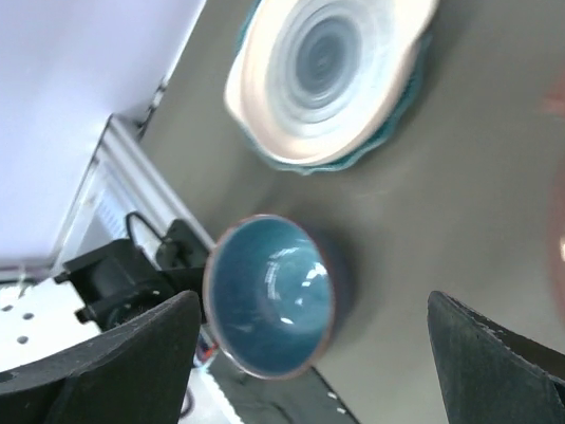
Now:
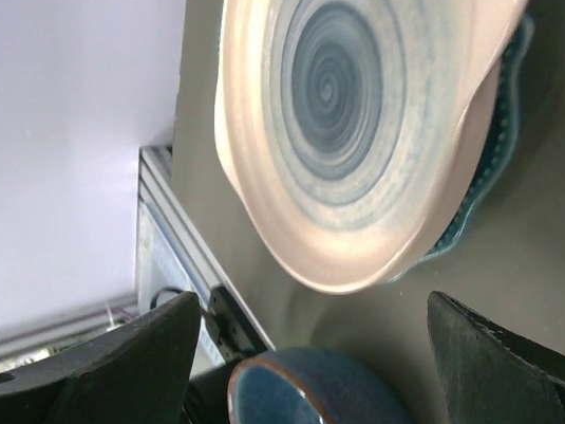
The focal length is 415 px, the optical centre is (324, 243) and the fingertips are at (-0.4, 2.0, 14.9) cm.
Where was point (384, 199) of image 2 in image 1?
[350, 113]
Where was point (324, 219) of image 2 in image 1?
[304, 133]
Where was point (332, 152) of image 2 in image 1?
[317, 93]
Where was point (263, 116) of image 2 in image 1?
[268, 77]
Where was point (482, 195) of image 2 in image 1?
[403, 108]
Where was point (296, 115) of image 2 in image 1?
[295, 74]
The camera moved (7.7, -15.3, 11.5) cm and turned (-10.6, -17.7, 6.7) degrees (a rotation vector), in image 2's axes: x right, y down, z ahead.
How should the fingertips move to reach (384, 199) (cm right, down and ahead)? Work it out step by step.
In image 1: (350, 113)
Lens distortion: small
Corrected for the turn = (350, 113) rotated by (10.6, 17.7, -6.7) degrees = (471, -1)
Parallax in y = -1 - 199 = -200 px
Pixels from centre = -1 - 243 = -244 px
Depth = (focal length * move down - pixels from centre * move ahead) / parallax = (415 * (-15.3) - (-244) * 11.5) / (-200) = (-6349.5 - (-2806)) / (-200) = -3543.5 / (-200) = 17.7 cm
Right of the camera = (x - centre x) * depth / focal length = (384 - 324) * 17.7 / 415 = 2.6 cm
Down from the camera = (y - centre y) * depth / focal length = (199 - 243) * 17.7 / 415 = -1.9 cm
From the fingertips = (right, down, depth) - fingertips = (2.6, -1.9, 17.7) - (-0.4, 2.0, 14.9) = (3.0, -3.9, 2.8) cm
Would closing now pinch that exact spot? no
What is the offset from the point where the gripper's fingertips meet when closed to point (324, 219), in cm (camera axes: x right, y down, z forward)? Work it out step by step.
In image 1: (304, 133)
Lens distortion: small
Corrected for the turn = (304, 133) rotated by (10.6, 17.7, -6.7) degrees = (419, 36)
Parallax in y = 36 - 219 = -183 px
Pixels from centre = 36 - 243 = -207 px
Depth = (focal length * move down - pixels from centre * move ahead) / parallax = (415 * (-15.3) - (-207) * 11.5) / (-183) = (-6349.5 - (-2380.5)) / (-183) = -3969 / (-183) = 21.7 cm
Right of the camera = (x - centre x) * depth / focal length = (324 - 324) * 21.7 / 415 = 0.0 cm
Down from the camera = (y - centre y) * depth / focal length = (219 - 243) * 21.7 / 415 = -1.3 cm
From the fingertips = (right, down, depth) - fingertips = (0.0, -1.3, 21.7) - (-0.4, 2.0, 14.9) = (0.4, -3.3, 6.8) cm
Would closing now pinch that exact spot? no
